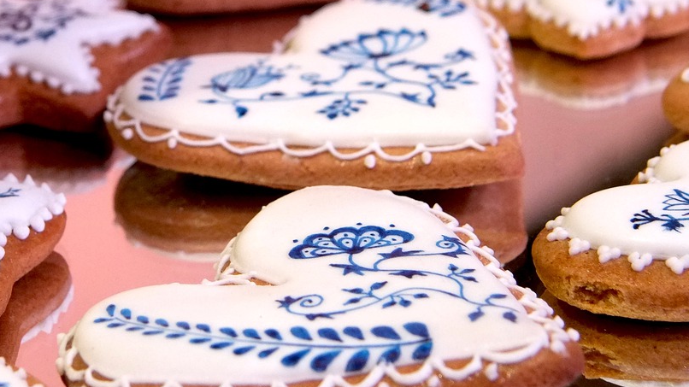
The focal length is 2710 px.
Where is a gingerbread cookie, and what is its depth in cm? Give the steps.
Pixel: (315, 334)
Endpoints: (63, 363), (550, 309)
Size in pixels = √((550 - 63)² + (363 - 309)²) = 490 px
Actual size ≈ 7.9 cm
Depth = focal length × actual size / size in pixels = 2710 × 7.9 / 490 = 43.7 cm
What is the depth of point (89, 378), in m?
0.44
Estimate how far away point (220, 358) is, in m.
0.43
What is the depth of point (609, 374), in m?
0.46
